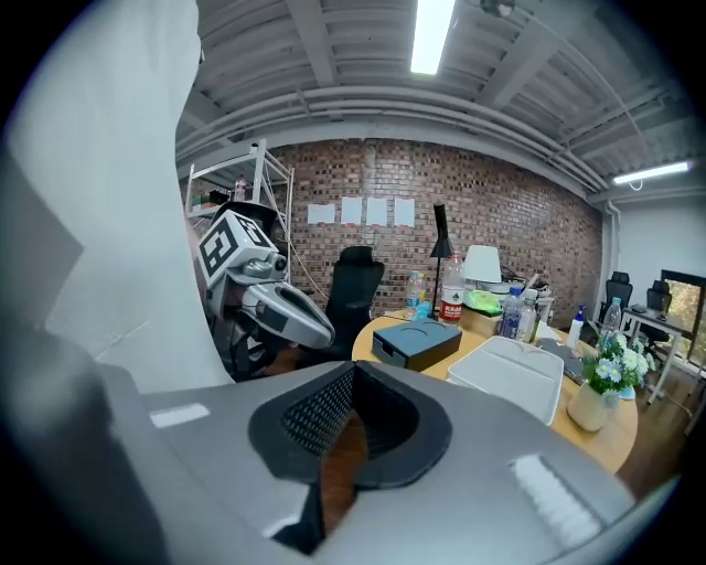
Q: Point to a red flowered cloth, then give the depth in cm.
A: I can't answer that: there isn't a red flowered cloth in the photo.
Q: How far does the camera sit from pixel (428, 201)? Answer in a sentence.
A: The distance from the camera to pixel (428, 201) comes out to 165 cm.
Q: distance from camera to pixel (338, 129)? Tell me briefly.
A: Pixel (338, 129) sits 155 cm from the camera.
Q: What's the additional depth of pixel (452, 257) compared with the dark blue box at (418, 341)? Answer in a sentence.
A: The depth of pixel (452, 257) minus the depth of the dark blue box at (418, 341) comes out to 19 cm.
